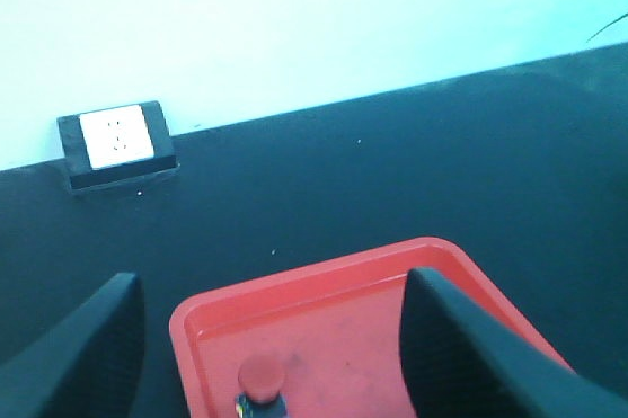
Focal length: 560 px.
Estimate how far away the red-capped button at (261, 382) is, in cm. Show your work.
True size ≈ 3.6 cm
Edge pixels: (261, 354), (261, 402)
Size in pixels = 402 − 354 = 48 px
Depth = focal length × true size / size in pixels = 560 × 3.6 / 48 = 42.0 cm
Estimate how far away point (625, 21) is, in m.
1.172
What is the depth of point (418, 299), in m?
0.109
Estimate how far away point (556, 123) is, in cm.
92.4
